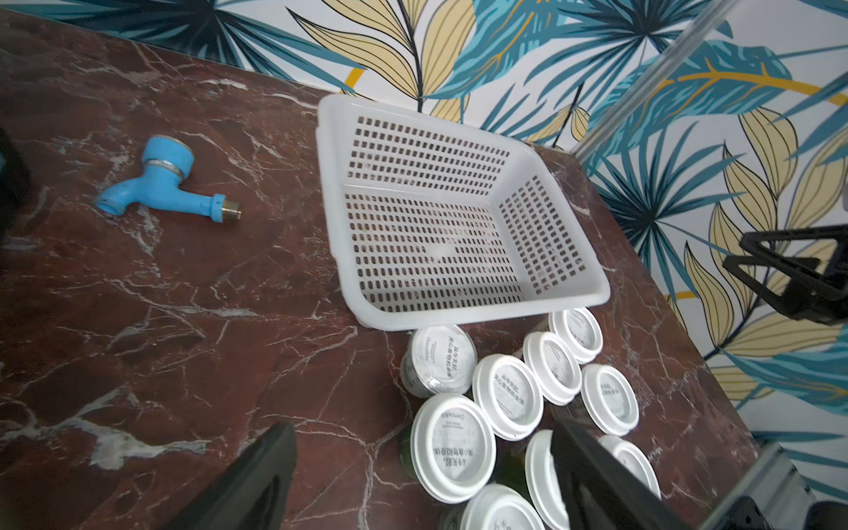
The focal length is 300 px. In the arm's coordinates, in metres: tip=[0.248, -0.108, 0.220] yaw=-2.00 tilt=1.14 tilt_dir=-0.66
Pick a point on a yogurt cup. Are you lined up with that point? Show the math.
Yogurt cup: at (448, 437)
Going straight down, the gripper lands at: (310, 467)
Error right in the picture ≈ 0.092 m
Error up in the picture ≈ 0.019 m
Picture right, in the arm's axes = (cos(yaw), sin(yaw)) = (cos(-2.00), sin(-2.00)) = (-0.416, -0.909)
Picture up, in the arm's axes = (-sin(yaw), cos(yaw)) = (0.909, -0.416)
Move = error right * picture right + error up * picture up = 0.092 * (-0.416, -0.909) + 0.019 * (0.909, -0.416) = (-0.021, -0.092) m
New position = tip + move = (0.248, -0.108) + (-0.021, -0.092) = (0.227, -0.200) m
Length of the move = sqrt((-0.021)^2 + (-0.092)^2) = 0.094 m
Lined up (within 0.02 m)? 0.094 >= 0.02, so no
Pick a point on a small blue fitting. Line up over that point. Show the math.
Small blue fitting: at (154, 190)
Going straight down, the gripper lands at: (310, 467)
Error right in the picture ≈ -0.190 m
Error up in the picture ≈ 0.201 m
Picture right, in the arm's axes = (cos(yaw), sin(yaw)) = (cos(-2.00), sin(-2.00)) = (-0.416, -0.909)
Picture up, in the arm's axes = (-sin(yaw), cos(yaw)) = (0.909, -0.416)
Move = error right * picture right + error up * picture up = -0.190 * (-0.416, -0.909) + 0.201 * (0.909, -0.416) = (0.262, 0.089) m
New position = tip + move = (0.248, -0.108) + (0.262, 0.089) = (0.510, -0.019) m
Length of the move = sqrt(0.262^2 + 0.089^2) = 0.277 m
Lined up before moving (within 0.02 m)? 0.277 >= 0.02, so no
